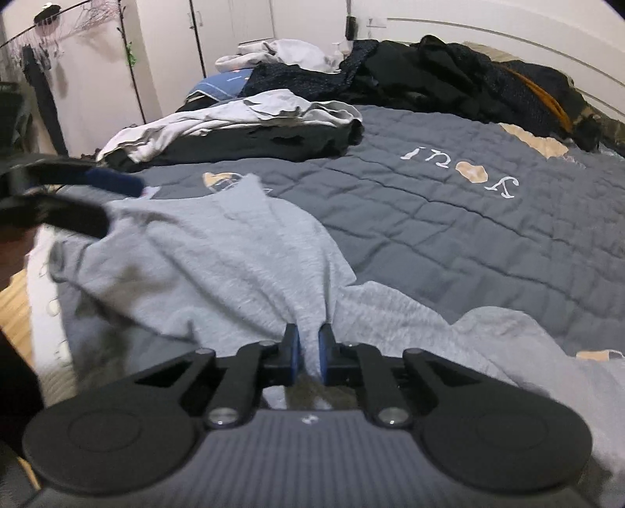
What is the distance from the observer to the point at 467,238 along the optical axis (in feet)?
0.979

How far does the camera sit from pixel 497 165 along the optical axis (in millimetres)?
421

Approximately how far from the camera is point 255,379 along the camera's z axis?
75 mm

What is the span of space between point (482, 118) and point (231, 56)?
107.6 cm

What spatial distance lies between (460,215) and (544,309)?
16.0 centimetres

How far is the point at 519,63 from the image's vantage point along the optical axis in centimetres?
57.7

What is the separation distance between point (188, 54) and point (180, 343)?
7.271ft

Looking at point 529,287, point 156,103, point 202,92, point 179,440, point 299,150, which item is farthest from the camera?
point 156,103

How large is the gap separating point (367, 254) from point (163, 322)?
0.206m

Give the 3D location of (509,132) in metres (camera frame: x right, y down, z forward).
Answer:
(0.510, -0.331, 0.555)

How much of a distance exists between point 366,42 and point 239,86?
50.1 centimetres

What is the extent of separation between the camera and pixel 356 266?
0.926 feet

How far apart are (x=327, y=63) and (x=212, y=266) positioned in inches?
49.53

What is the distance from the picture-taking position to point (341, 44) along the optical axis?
5.519 ft

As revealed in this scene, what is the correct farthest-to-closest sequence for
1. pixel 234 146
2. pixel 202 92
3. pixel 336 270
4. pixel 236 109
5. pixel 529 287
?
pixel 202 92 > pixel 236 109 > pixel 234 146 > pixel 529 287 > pixel 336 270

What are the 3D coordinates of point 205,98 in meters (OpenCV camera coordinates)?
(-0.424, -0.672, 1.000)

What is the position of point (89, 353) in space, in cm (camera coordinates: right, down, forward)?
(-23.9, 9.9, 23.8)

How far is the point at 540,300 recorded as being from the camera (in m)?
0.225

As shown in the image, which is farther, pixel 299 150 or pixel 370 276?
pixel 299 150

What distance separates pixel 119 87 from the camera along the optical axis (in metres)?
1.653

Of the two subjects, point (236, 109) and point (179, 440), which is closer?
point (179, 440)

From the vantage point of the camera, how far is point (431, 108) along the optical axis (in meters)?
0.619
